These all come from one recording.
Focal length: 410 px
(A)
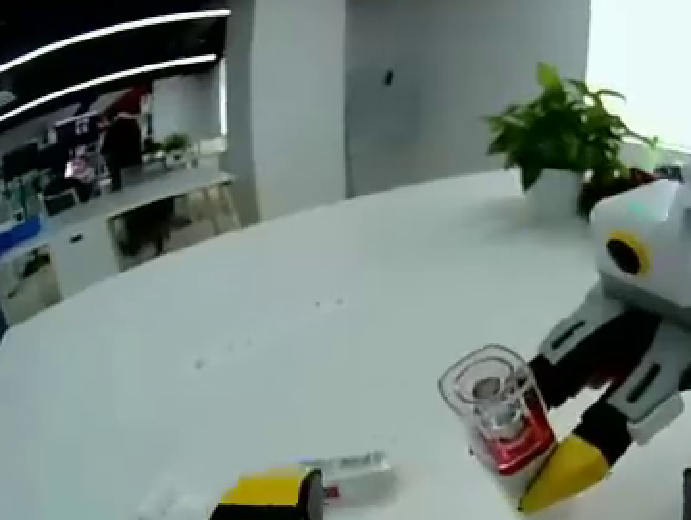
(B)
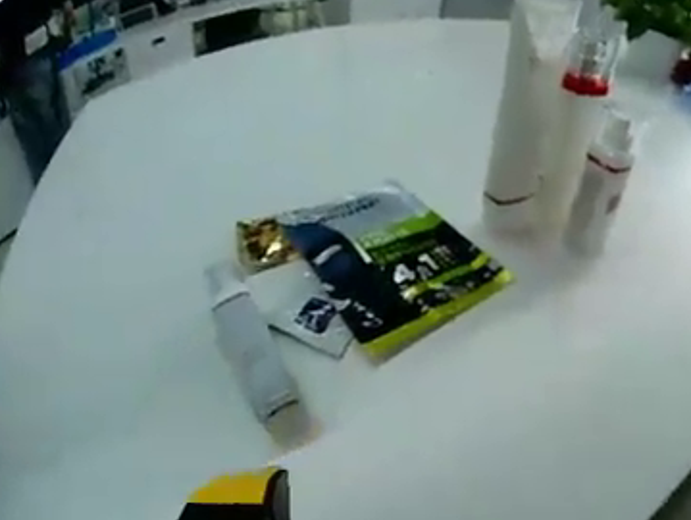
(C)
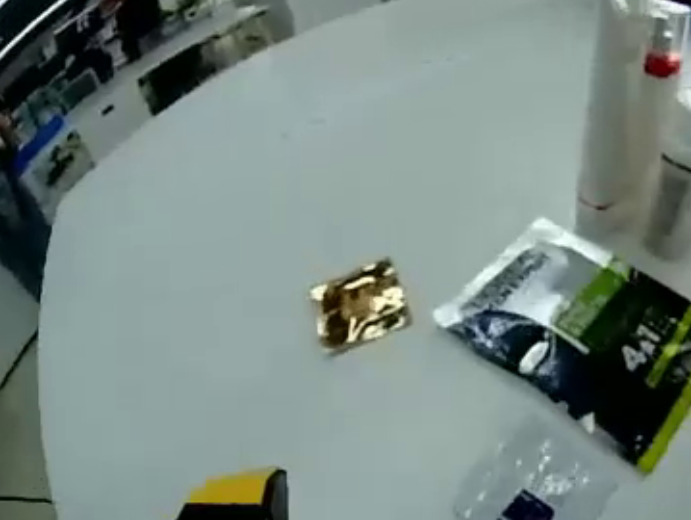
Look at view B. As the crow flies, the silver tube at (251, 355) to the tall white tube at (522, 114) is 8.6 inches.
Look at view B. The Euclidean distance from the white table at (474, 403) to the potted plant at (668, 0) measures 41.2 inches.
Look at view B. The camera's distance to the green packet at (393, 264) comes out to 11.2 inches.
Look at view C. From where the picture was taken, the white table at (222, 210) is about 17.1 inches away.
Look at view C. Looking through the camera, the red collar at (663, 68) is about 6.9 inches away.
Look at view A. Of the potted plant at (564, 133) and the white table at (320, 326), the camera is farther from the potted plant.
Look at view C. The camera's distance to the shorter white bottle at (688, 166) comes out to 6.5 inches.
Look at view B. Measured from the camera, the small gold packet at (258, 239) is 12.8 inches away.
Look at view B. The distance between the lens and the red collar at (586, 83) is 9.1 inches.
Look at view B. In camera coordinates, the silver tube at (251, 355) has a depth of 8.5 inches.
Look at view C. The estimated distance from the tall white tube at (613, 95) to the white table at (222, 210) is 15.0 inches.
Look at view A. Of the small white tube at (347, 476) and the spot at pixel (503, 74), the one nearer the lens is the small white tube at (347, 476).
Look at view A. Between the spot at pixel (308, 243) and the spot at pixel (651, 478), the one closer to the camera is the spot at pixel (651, 478).
